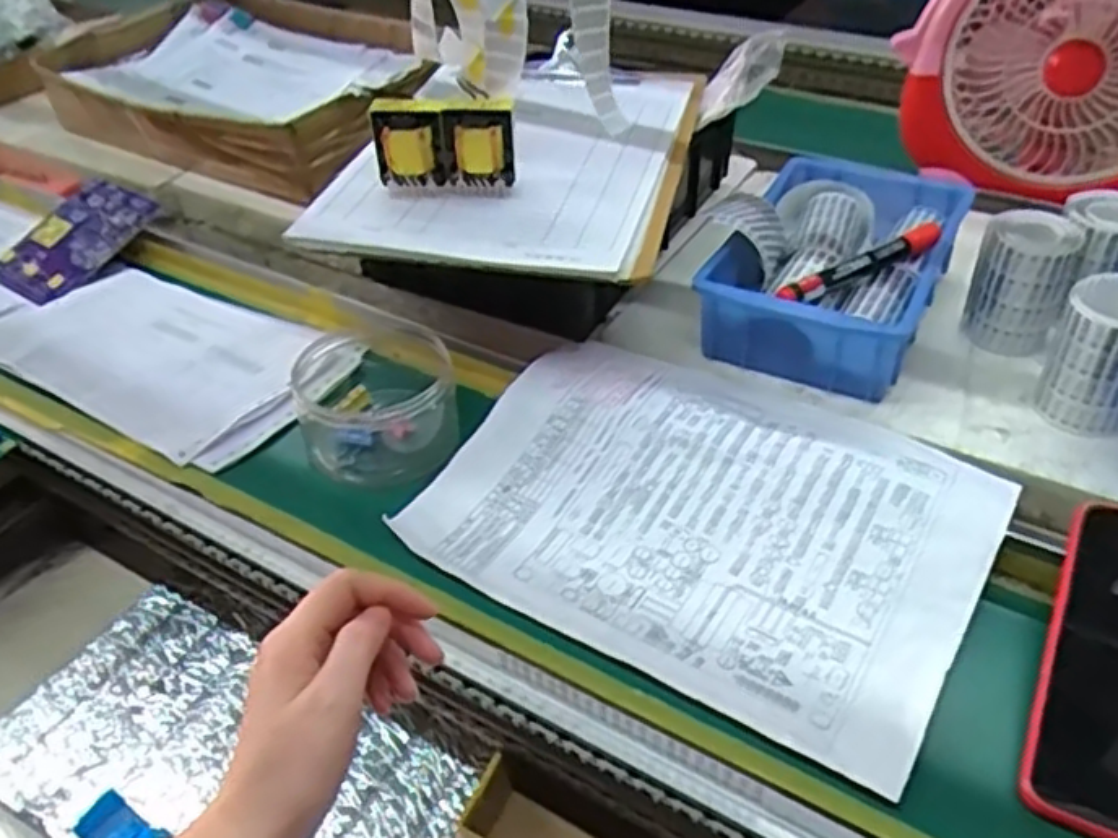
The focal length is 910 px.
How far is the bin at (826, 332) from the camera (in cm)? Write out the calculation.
Edge pixels: (697, 271), (918, 330)
Physical size: about 15.2 cm
Size in the image = sqrt((918 - 697)^2 + (330 - 271)^2) = 229 px
Distance from the camera = focal length * physical size / size in the image = 910 * 15.2 / 229 = 60.4 cm
